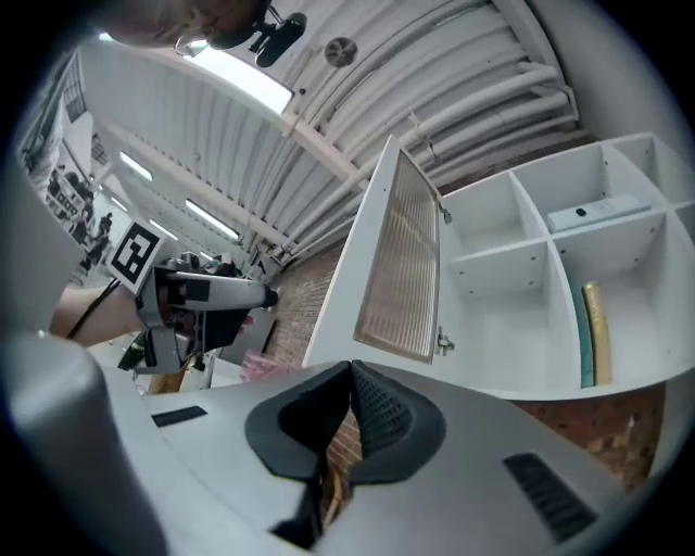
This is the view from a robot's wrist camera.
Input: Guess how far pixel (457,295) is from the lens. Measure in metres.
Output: about 0.470 metres
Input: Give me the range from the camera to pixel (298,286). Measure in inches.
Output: about 95.3 inches
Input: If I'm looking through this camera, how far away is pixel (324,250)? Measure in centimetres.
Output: about 231.6 centimetres
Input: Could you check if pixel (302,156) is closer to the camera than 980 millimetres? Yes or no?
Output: no
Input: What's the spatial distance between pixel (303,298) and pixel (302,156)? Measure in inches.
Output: about 66.2 inches
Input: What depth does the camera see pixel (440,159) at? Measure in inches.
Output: about 35.6 inches
